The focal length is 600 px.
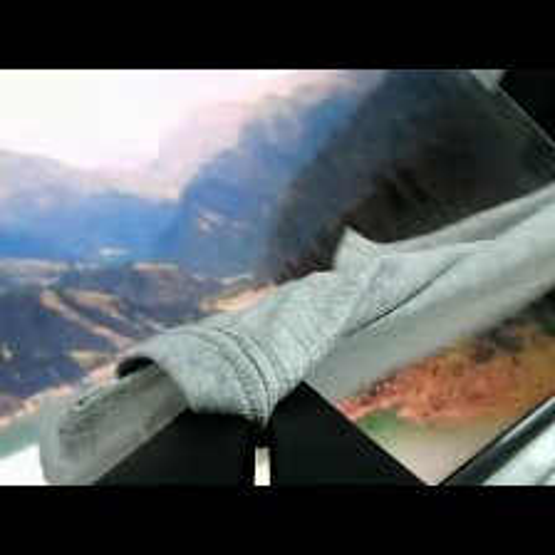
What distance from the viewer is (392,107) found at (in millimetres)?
1068

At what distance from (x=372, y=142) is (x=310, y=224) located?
0.234 metres

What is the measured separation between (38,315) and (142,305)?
0.397 feet

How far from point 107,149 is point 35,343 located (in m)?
0.304

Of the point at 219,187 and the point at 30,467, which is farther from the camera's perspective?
the point at 219,187

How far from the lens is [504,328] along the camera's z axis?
34.23 inches

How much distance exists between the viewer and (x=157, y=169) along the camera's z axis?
2.748ft

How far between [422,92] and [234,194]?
0.491 meters

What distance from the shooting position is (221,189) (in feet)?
2.801

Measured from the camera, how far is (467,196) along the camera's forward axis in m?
1.002

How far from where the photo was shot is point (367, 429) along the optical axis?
2.360 feet

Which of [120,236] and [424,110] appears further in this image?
[424,110]

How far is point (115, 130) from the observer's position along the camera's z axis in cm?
85.2

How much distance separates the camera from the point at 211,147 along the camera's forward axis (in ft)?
2.915

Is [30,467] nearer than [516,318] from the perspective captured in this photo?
Yes

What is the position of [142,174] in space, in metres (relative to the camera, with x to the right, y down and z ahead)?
(-0.161, -0.156, 0.826)

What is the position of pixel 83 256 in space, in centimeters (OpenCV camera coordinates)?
(-21.7, -3.8, 73.6)

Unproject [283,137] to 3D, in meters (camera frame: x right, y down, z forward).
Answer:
(0.040, -0.237, 0.944)

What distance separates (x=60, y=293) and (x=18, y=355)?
9.0 centimetres

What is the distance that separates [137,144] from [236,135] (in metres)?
0.158

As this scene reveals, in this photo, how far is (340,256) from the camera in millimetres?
855
